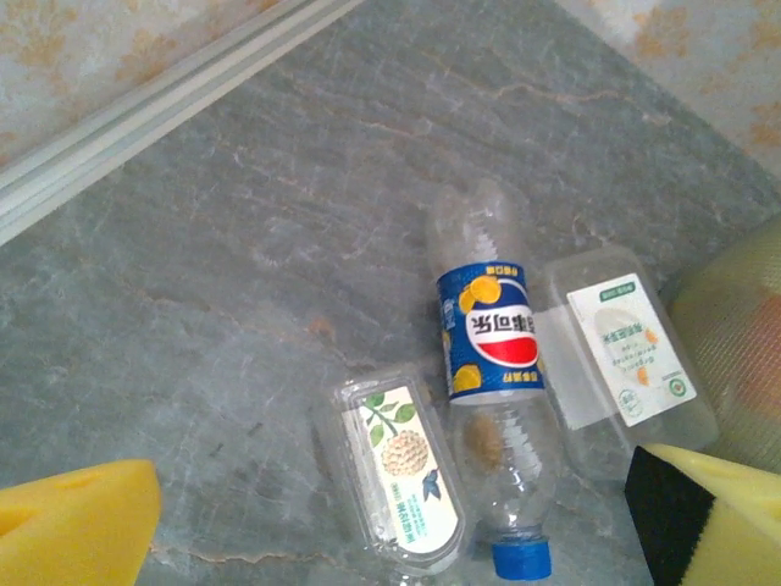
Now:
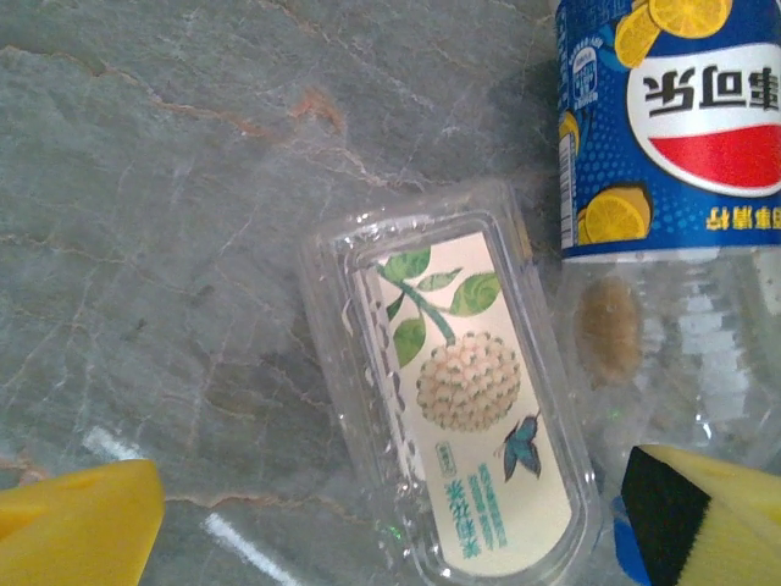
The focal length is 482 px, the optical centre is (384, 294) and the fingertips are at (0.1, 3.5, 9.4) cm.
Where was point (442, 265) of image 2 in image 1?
[390, 400]
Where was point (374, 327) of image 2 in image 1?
[360, 430]
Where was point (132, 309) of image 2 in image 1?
[215, 437]
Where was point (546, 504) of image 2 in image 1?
[444, 514]
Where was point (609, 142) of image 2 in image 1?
[461, 344]
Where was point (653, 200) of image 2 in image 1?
[481, 370]
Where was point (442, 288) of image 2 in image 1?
[390, 411]
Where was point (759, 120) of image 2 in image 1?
[519, 335]
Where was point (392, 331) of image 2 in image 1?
[369, 431]
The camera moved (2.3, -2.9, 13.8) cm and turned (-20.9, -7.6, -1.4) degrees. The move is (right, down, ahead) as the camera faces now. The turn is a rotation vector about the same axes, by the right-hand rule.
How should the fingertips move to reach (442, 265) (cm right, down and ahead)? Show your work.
Same point in image 1: (390, 400)
Lens distortion: small
With the camera's turn undone = (390, 400) rotated by (20.9, 7.6, 1.4) degrees = (454, 223)
Parallax in y = 223 - 265 = -42 px
Pixels from centre = 223 - 294 = -71 px
Depth = (focal length × move down - pixels from centre × move ahead) / parallax = (482 × (-2.9) - (-71) × 13.8) / (-42) = (-1397.8 - (-979.8)) / (-42) = -418 / (-42) = 10.0 cm
Right of the camera = (x - centre x) × depth / focal length = (442 - 384) × 10.0 / 482 = 1.2 cm
Down from the camera = (y - centre y) × depth / focal length = (265 - 294) × 10.0 / 482 = -0.6 cm
From the fingertips = (right, down, depth) - fingertips = (1.2, -0.6, 10.0) - (0.1, 3.5, 9.4) = (1.1, -4.1, 0.6) cm
Between the fingers? no
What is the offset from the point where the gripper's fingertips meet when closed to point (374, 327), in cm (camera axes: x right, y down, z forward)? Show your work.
Same point in image 1: (360, 430)
Lens distortion: small
With the camera's turn undone = (360, 430) rotated by (20.9, 7.6, 1.4) degrees = (423, 251)
Parallax in y = 251 - 327 = -76 px
Pixels from centre = 251 - 294 = -43 px
Depth = (focal length × move down - pixels from centre × move ahead) / parallax = (482 × (-2.9) - (-43) × 13.8) / (-76) = (-1397.8 - (-593.4)) / (-76) = -804.4 / (-76) = 10.6 cm
Right of the camera = (x - centre x) × depth / focal length = (374 - 384) × 10.6 / 482 = -0.2 cm
Down from the camera = (y - centre y) × depth / focal length = (327 - 294) × 10.6 / 482 = 0.7 cm
From the fingertips = (right, down, depth) - fingertips = (-0.2, 0.7, 10.6) - (0.1, 3.5, 9.4) = (-0.3, -2.8, 1.2) cm
Between the fingers? no
